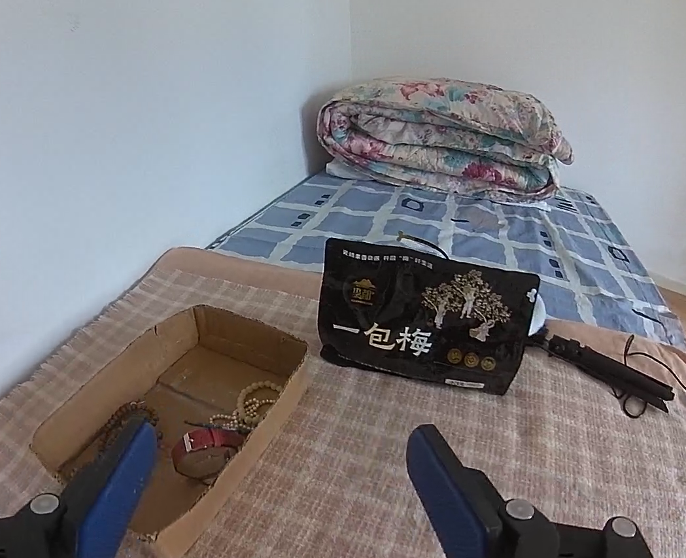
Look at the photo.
- I'd like the distance from the camera to the surface at (554,440). Answer in a sentence.
- The camera's distance to the surface at (554,440) comes out to 0.378 metres.
- The surface at (384,432): less than 0.2 metres from camera? (yes/no)
- no
- Tell me which of the surface at (598,157) and the surface at (607,345) sits nearer to the lens. Answer in a sentence.
- Weighing the surface at (598,157) against the surface at (607,345) for camera distance, the nearer is the surface at (607,345).
- Of the surface at (104,536) and the surface at (372,0), which lies nearer to the camera? Answer in a sentence.
- Of the surface at (104,536) and the surface at (372,0), the shallower in depth is the surface at (104,536).
- In this picture, how far from the camera is the surface at (421,65)? Answer in a sentence.
- The estimated depth of the surface at (421,65) from the camera is 1.400 metres.
